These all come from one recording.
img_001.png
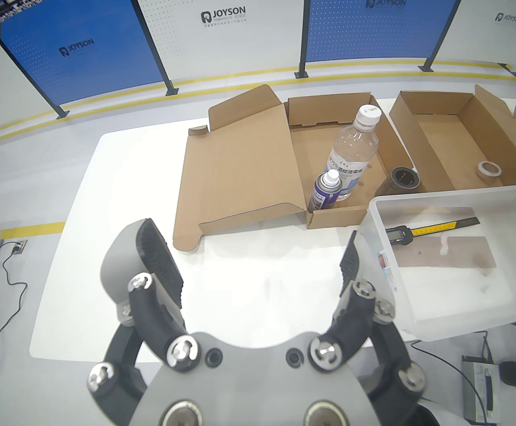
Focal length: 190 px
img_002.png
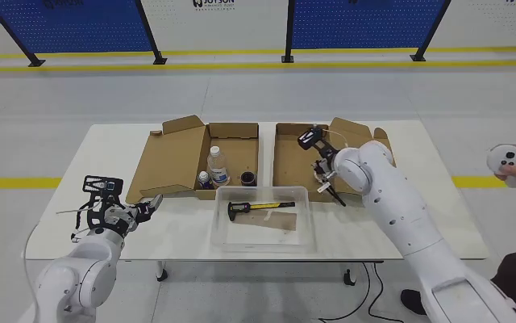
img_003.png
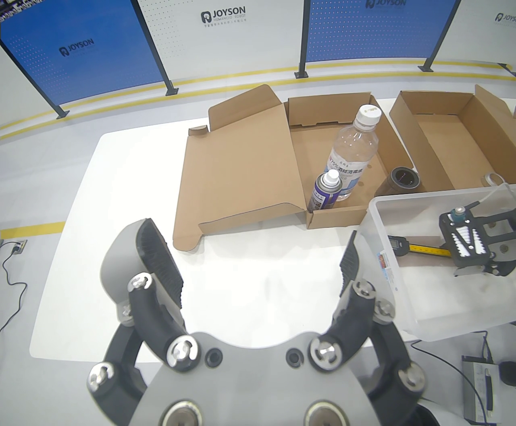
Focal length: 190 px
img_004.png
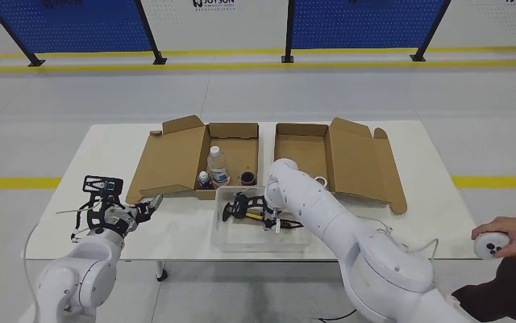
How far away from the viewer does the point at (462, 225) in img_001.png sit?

About 34.9 centimeters from the camera.

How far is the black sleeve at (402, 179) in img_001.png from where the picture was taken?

It's roughly 34.6 centimeters from the lens.

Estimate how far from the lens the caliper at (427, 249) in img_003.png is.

Roughly 33.0 centimeters.

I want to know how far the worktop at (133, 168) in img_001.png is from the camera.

50.3 centimeters, roughly.

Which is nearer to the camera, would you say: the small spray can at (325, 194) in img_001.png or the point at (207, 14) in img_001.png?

The small spray can at (325, 194) in img_001.png is closest.

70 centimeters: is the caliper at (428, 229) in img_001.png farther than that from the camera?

No

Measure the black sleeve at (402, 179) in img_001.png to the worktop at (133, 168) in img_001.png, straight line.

Estimated: 61.9 centimeters.

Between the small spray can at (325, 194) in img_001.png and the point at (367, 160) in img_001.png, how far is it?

Looks like 8.4 centimeters.

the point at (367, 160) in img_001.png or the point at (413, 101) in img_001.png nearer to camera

The point at (367, 160) in img_001.png, I think.

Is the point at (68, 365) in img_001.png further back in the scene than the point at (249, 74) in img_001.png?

No

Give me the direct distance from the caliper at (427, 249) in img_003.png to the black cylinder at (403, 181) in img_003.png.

Best guess: 13.1 centimeters.

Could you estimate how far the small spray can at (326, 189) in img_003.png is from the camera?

Around 30.8 centimeters.

